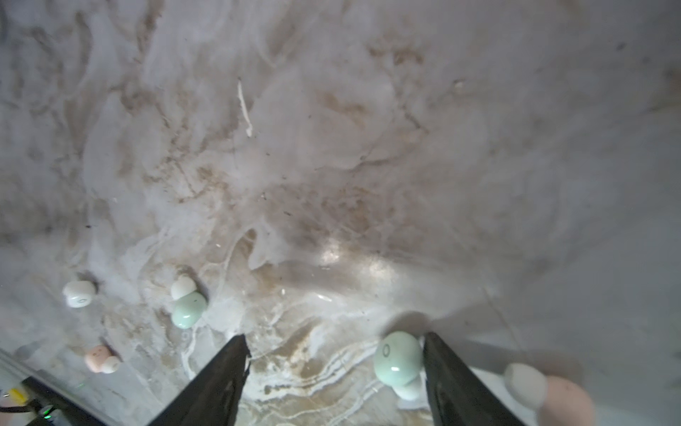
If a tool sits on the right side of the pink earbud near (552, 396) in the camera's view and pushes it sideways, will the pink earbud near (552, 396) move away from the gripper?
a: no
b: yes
a: no
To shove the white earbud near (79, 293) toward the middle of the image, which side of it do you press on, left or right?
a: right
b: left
b: left
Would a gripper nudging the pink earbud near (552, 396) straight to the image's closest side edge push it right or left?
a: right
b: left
a: right
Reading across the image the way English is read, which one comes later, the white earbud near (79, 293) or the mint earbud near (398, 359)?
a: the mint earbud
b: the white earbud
a: the mint earbud
